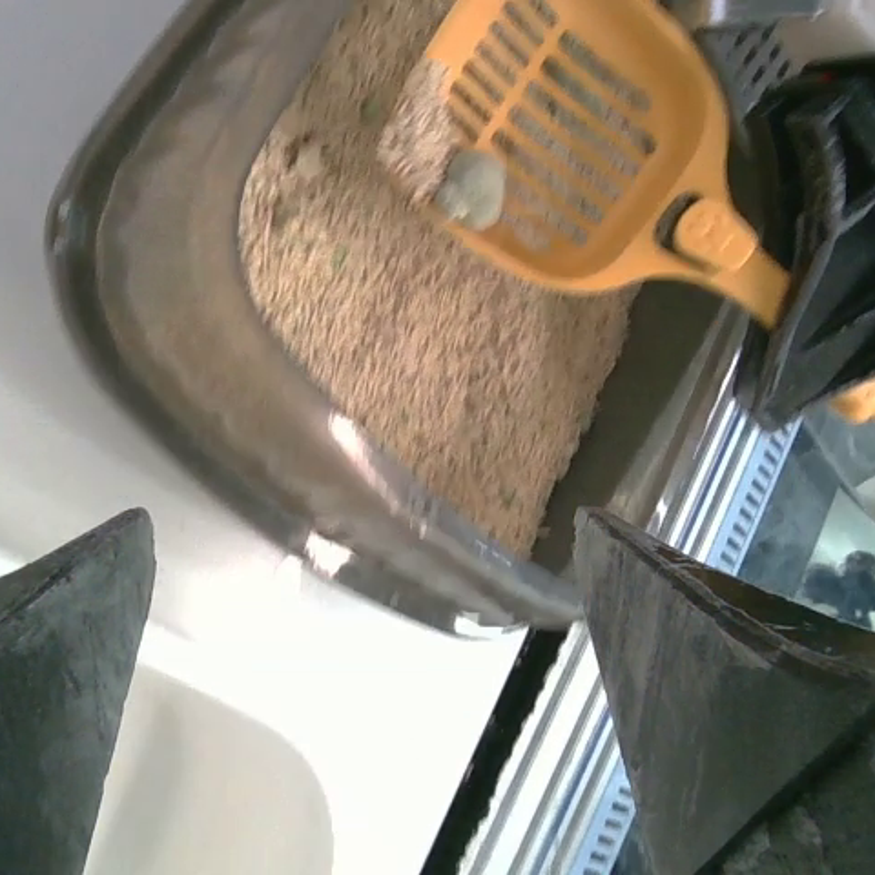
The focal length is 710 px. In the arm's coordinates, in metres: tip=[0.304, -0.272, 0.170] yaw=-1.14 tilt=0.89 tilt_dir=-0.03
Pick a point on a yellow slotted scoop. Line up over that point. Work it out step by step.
Yellow slotted scoop: at (593, 99)
Going straight down, the gripper lands at: (237, 473)
Gap right in the image ≈ 0.141 m
Gap up in the image ≈ 0.132 m
Image right, in the arm's axes = (cos(yaw), sin(yaw)) = (cos(-1.14), sin(-1.14)) = (0.418, -0.909)
Image up, in the arm's axes = (-sin(yaw), cos(yaw)) = (0.909, 0.418)
Move = gap right * image right + gap up * image up = 0.141 * (0.418, -0.909) + 0.132 * (0.909, 0.418) = (0.179, -0.073) m
Goal = tip + move = (0.304, -0.272) + (0.179, -0.073) = (0.483, -0.345) m
Distance to move = sqrt(0.179^2 + (-0.073)^2) = 0.193 m
Lined up already (within 0.02 m)? 0.193 >= 0.02, so no
